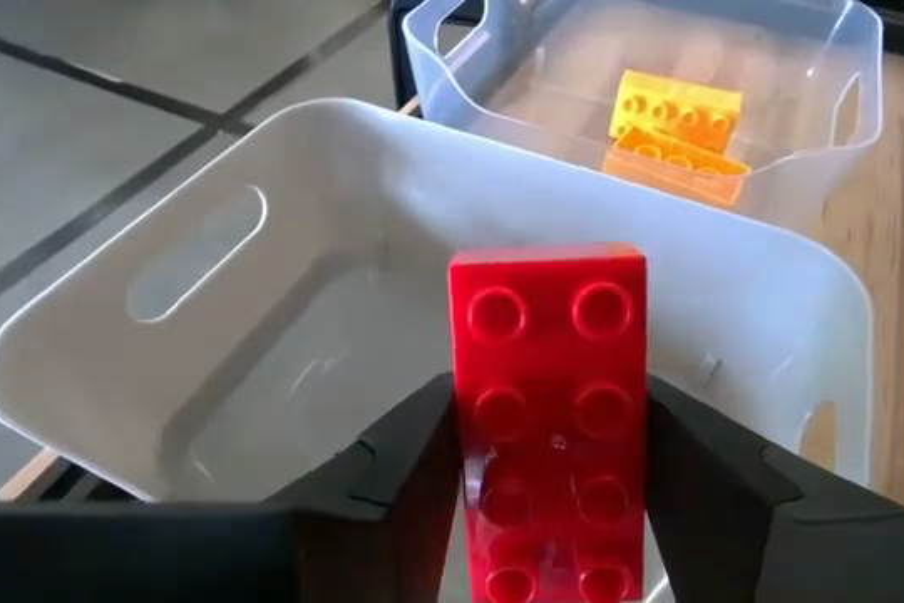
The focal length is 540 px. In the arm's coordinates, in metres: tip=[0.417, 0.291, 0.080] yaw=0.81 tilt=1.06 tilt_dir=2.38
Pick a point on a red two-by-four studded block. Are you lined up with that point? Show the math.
Red two-by-four studded block: at (549, 337)
Spot straight below the gripper: (553, 401)
Error right in the image ≈ -0.003 m
Error up in the image ≈ -0.004 m
Image right, in the arm's axes = (cos(yaw), sin(yaw)) = (cos(0.81), sin(0.81)) = (0.689, 0.724)
Image up, in the arm's axes = (-sin(yaw), cos(yaw)) = (-0.724, 0.689)
Move = error right · image right + error up · image up = -0.003 · (0.689, 0.724) + (-0.004) · (-0.724, 0.689) = (0.001, -0.005) m
New position = tip + move = (0.417, 0.291) + (0.001, -0.005) = (0.418, 0.286) m
Distance to move = √(0.001² + (-0.005)²) = 0.005 m
Lined up (within 0.02 m)? 0.005 < 0.02, so yes
